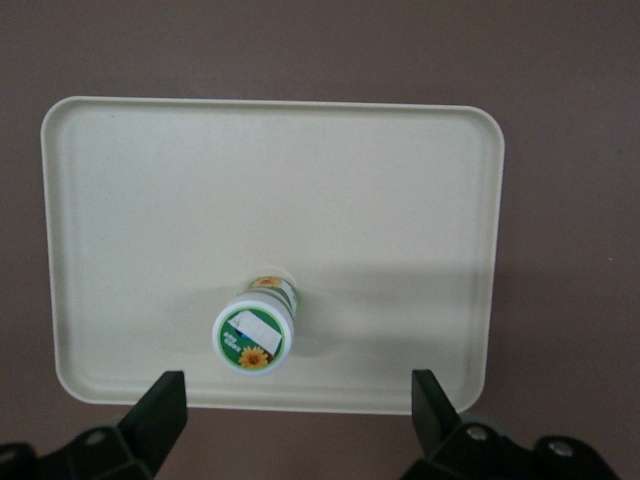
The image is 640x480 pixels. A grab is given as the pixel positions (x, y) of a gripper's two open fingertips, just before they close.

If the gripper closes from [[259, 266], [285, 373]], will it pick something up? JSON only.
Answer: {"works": true}

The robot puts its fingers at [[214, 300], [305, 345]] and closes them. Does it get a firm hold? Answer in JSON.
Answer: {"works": true}

